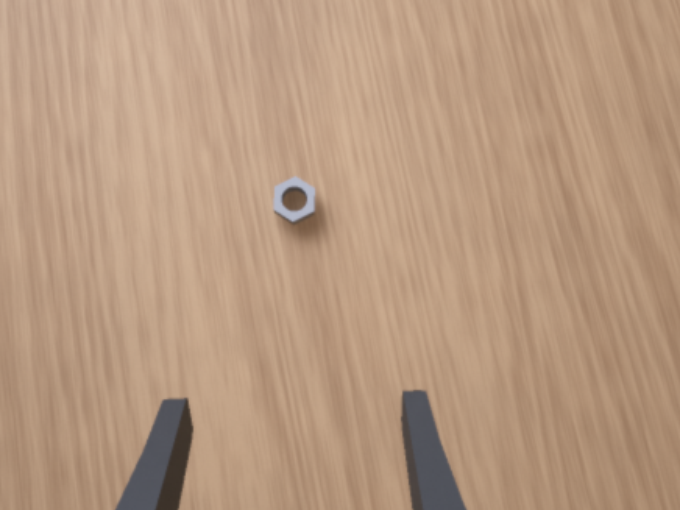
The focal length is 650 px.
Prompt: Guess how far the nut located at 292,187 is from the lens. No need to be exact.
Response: 0.26 m

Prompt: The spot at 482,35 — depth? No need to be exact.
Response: 0.28 m

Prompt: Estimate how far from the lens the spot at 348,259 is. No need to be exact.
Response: 0.26 m

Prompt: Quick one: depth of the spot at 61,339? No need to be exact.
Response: 0.25 m

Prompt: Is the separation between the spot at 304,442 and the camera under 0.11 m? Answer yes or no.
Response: No

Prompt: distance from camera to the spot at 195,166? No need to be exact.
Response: 0.26 m

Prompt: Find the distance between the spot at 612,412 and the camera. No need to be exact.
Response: 0.26 m

